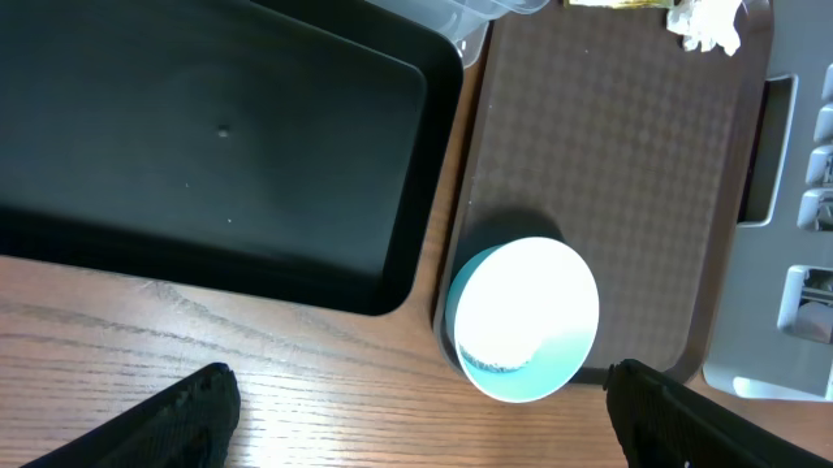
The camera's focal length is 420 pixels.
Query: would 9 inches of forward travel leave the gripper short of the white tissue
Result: Yep
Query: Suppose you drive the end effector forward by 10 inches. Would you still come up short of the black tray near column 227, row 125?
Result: Nope
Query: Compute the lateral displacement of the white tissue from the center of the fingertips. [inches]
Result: 9.4 inches right
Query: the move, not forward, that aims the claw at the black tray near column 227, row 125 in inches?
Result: 4.8 inches left; 0.7 inches up
